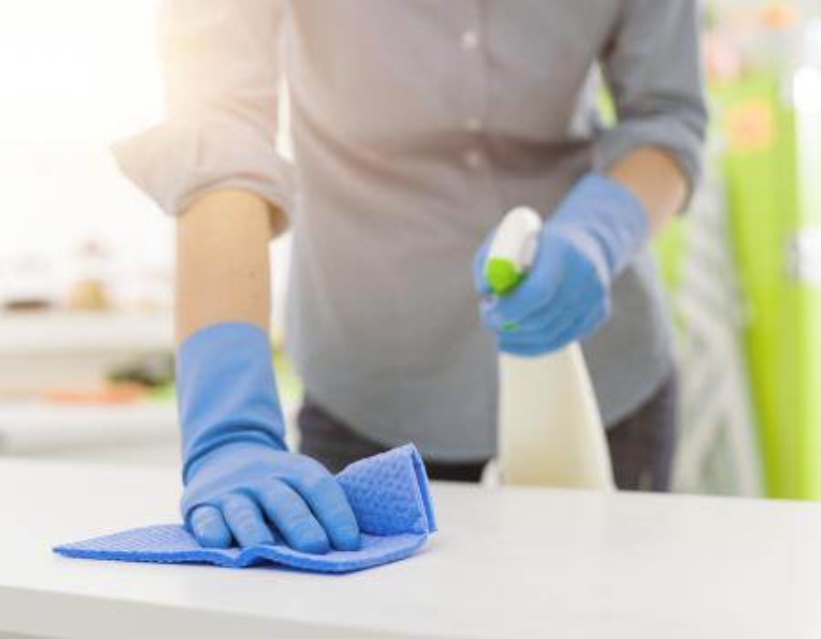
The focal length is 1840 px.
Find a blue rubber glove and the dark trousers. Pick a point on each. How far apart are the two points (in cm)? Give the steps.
Blue rubber glove: at (249, 451), depth ≈ 130.9 cm
Dark trousers: at (623, 439), depth ≈ 178.9 cm
Offset in the image plane ≈ 32.2 cm
Depth offset = 178.9 - 130.9 = 48.0 cm
Straight-line distance = √(offset in the image plane² + depth offset²) = √(32.2² + 48.0²) = 57.8 cm
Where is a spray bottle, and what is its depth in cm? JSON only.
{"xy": [544, 386], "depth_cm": 154.4}
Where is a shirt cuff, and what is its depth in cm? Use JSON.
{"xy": [205, 165], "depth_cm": 145.8}
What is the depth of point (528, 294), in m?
1.50
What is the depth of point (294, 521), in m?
1.19
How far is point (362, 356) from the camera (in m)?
1.78
